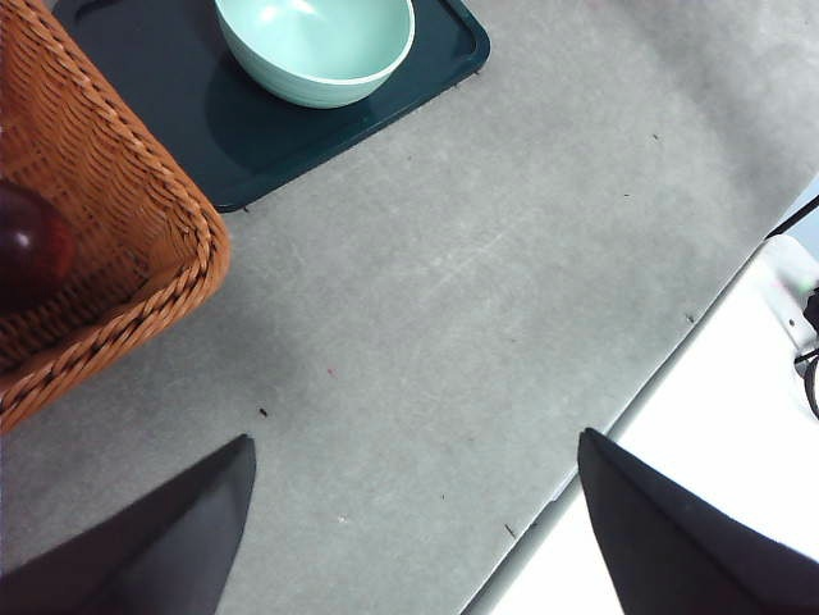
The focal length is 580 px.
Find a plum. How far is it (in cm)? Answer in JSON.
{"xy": [27, 246], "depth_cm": 24.7}
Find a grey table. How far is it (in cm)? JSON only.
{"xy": [486, 295], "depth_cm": 38.8}
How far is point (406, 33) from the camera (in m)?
0.369
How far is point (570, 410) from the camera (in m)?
0.382
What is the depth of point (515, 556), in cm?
34.0
